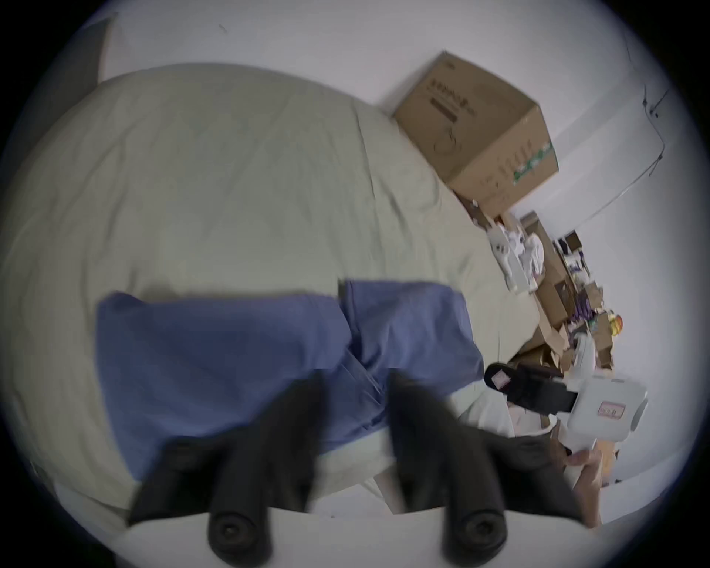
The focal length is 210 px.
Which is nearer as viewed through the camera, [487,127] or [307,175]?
[307,175]

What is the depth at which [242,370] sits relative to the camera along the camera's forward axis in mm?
135

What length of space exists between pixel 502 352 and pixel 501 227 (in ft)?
1.766

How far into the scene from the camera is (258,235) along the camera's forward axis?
0.691ft

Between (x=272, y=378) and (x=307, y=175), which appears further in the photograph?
(x=307, y=175)

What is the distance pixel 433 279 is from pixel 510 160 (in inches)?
27.36

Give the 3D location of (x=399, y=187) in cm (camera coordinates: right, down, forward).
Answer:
(9.9, -21.8, 43.4)

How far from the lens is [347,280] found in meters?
0.237

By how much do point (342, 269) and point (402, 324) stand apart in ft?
0.315

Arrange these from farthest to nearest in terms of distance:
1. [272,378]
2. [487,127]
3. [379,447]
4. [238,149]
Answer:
1. [487,127]
2. [238,149]
3. [379,447]
4. [272,378]

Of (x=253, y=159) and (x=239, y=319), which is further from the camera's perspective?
(x=253, y=159)

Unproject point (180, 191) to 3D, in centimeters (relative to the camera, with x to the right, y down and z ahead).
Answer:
(-20.5, -10.9, 17.4)

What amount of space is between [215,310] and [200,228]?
3.95 inches

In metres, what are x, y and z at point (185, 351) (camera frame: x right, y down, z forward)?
(-0.125, 0.049, 0.117)

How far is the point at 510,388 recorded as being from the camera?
18.9 centimetres

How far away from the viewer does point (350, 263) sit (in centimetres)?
26.2

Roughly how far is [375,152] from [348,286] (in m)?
0.419

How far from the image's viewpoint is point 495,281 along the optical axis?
20.83 inches

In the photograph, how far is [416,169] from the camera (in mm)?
567

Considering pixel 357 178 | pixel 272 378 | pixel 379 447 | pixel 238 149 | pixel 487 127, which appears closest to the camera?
pixel 272 378

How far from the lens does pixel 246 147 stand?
253 millimetres

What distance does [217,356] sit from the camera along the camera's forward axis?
0.129m

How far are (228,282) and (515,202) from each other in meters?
1.237
